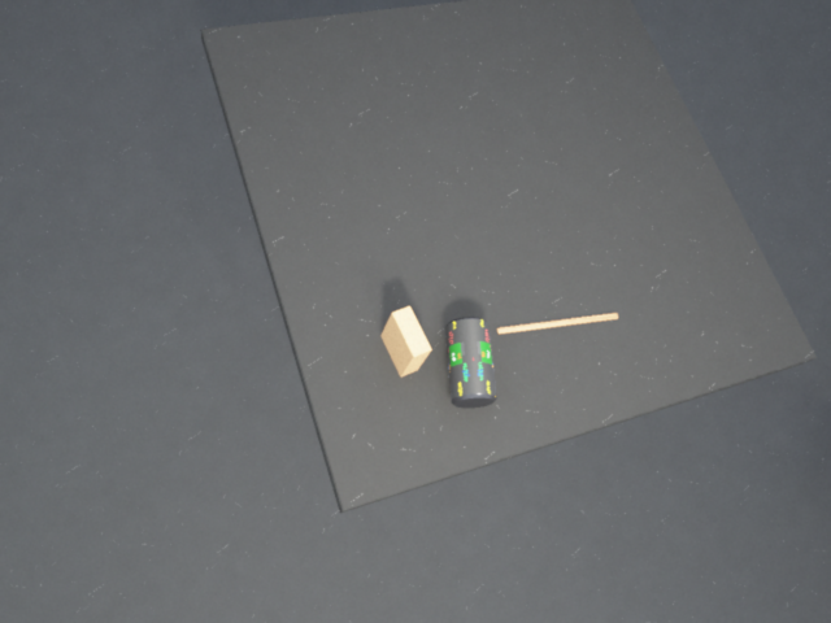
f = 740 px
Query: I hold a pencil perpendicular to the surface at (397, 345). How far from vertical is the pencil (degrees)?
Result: 90
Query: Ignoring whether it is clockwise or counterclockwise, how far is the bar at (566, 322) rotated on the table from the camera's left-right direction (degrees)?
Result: 12
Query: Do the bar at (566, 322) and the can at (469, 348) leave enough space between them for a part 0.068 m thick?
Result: no
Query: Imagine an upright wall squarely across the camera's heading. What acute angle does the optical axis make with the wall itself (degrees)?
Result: 25
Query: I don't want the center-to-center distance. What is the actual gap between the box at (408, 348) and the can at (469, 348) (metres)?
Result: 0.040
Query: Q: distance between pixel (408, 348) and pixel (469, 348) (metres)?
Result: 0.099
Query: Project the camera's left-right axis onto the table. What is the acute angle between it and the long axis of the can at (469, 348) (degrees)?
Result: 86
